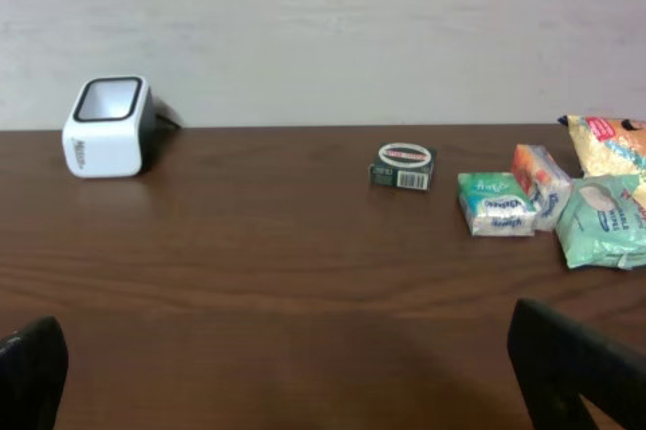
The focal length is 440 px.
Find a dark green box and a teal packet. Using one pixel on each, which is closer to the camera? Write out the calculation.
Dark green box: at (402, 168), depth ≈ 45.2 cm
Teal packet: at (610, 233), depth ≈ 34.0 cm
Compare the depths: 34.0 < 45.2
Closer to the camera: teal packet
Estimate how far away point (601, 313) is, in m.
0.31
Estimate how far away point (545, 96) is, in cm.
57.4
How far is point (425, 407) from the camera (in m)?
0.25
